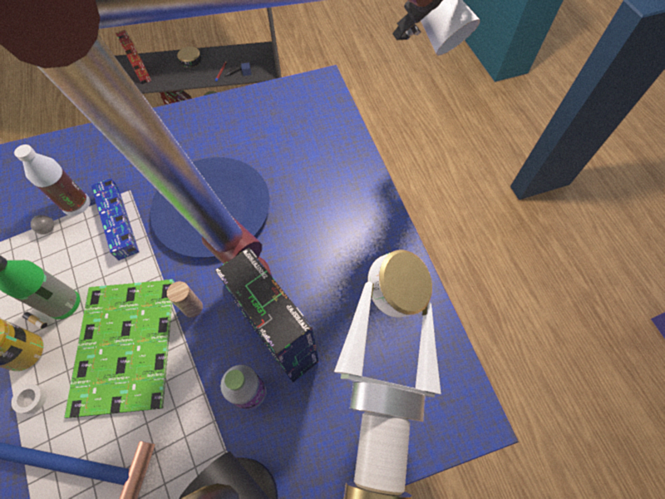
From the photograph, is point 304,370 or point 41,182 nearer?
point 304,370

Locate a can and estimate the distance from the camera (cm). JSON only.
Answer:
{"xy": [401, 284], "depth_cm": 53.1}

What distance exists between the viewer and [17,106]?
1967 millimetres

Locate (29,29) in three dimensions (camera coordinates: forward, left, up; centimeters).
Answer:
(28.2, 20.4, 14.8)

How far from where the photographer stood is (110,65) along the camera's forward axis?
355 millimetres

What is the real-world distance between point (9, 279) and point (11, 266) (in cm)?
2.2

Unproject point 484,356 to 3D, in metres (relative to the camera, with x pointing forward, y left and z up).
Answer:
(1.404, -0.507, -0.357)

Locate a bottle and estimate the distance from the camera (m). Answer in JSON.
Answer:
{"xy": [243, 387], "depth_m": 0.665}

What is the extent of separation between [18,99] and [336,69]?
1.724 metres

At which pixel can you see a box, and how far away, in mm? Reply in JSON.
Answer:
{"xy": [270, 313], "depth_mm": 602}

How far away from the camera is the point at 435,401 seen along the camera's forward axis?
2.484ft

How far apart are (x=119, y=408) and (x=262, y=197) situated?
499 millimetres

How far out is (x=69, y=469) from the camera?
692mm

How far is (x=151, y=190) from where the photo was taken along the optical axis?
98.0cm

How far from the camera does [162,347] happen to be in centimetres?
79.8

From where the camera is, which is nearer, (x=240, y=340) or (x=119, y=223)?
(x=240, y=340)

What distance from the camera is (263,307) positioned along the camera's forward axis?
0.607m

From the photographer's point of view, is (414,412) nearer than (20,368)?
Yes

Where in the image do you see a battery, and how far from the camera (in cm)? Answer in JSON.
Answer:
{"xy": [35, 320], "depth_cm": 82.1}

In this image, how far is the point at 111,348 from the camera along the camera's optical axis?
798mm

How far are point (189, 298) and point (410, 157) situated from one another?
127.4cm
